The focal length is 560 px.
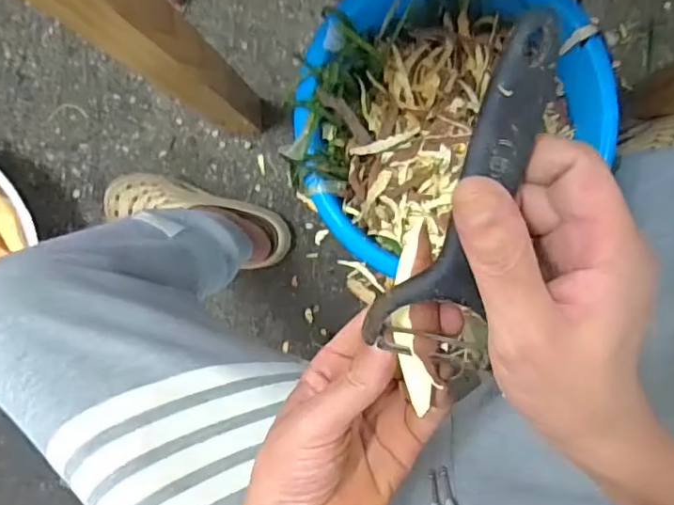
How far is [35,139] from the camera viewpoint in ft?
3.25

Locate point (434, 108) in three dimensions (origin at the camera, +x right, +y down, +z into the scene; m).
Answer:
(0.117, -0.164, 0.653)

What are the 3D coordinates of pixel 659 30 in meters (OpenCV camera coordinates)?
(0.529, -0.360, 0.884)

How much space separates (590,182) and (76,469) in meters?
0.40

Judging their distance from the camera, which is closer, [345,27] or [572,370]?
[572,370]

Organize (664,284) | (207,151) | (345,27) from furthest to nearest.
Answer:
(207,151) → (345,27) → (664,284)

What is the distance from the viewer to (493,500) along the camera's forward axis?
37.8 cm

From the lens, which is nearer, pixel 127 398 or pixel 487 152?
pixel 487 152

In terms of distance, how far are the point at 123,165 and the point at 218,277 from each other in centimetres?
34.7

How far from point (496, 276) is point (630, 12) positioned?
2.894 feet

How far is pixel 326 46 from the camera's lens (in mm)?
617

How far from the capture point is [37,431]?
43.1 centimetres

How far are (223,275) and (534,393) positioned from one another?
58.9 centimetres

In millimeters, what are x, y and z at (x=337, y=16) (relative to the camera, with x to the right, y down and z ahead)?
(6, -248, 624)

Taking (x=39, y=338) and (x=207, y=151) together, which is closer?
(x=39, y=338)

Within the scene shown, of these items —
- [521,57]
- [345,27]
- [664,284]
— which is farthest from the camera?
[345,27]

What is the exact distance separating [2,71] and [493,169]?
39.94 inches

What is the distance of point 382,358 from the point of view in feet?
0.84

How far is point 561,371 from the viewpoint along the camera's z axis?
0.650ft

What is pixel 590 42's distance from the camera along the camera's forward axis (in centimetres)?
58.8

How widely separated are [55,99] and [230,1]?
1.060 ft

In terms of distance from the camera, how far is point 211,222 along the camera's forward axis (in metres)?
0.77

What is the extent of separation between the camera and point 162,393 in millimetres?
416
